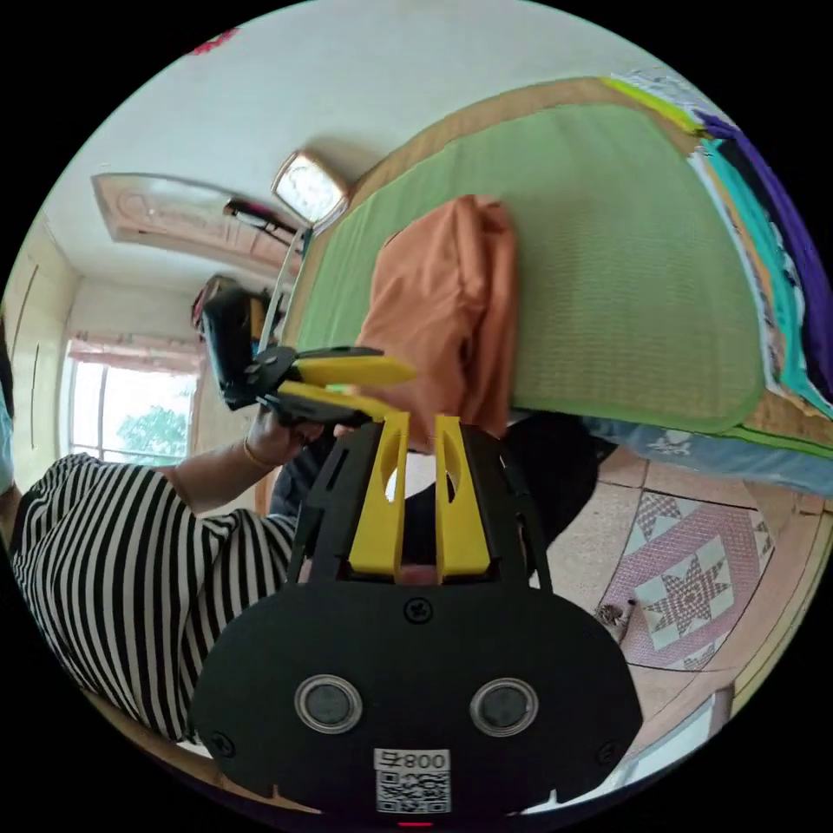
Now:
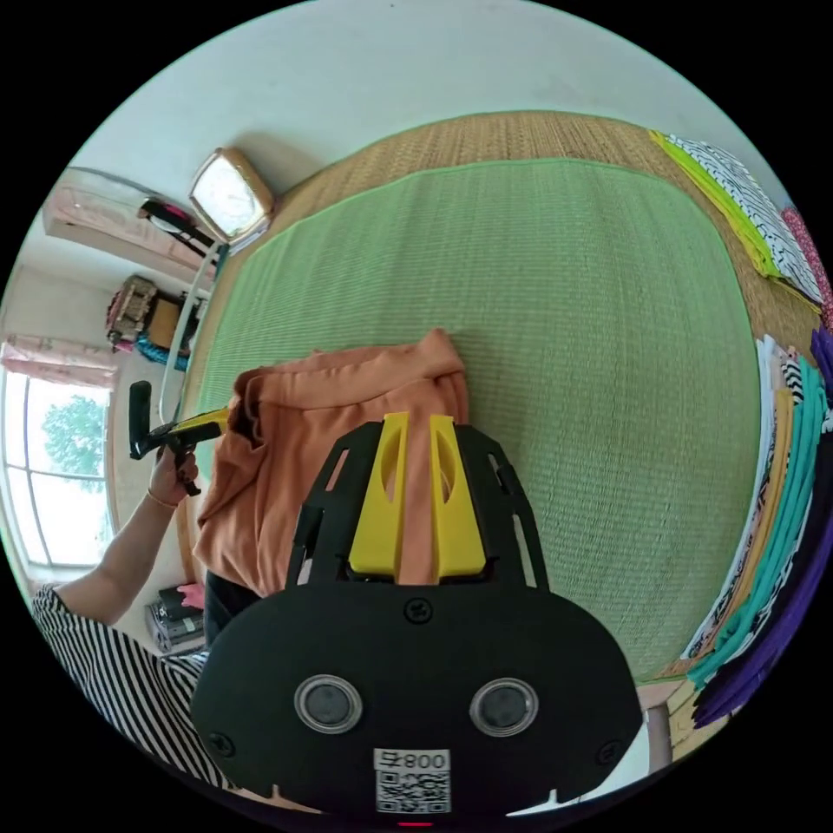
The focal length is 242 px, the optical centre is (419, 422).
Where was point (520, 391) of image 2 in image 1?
[554, 220]
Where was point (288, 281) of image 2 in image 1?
[380, 226]
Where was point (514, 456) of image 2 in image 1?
[561, 251]
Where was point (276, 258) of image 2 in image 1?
[364, 219]
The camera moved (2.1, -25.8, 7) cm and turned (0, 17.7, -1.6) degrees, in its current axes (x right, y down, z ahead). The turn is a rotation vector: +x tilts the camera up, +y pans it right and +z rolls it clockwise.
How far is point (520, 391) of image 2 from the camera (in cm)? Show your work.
In image 1: (554, 220)
Lens distortion: too large to triangulate
Depth ≈ 22.7 cm
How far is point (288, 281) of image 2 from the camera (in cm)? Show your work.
In image 1: (380, 226)
Lens distortion: too large to triangulate
Depth ≈ 42.6 cm
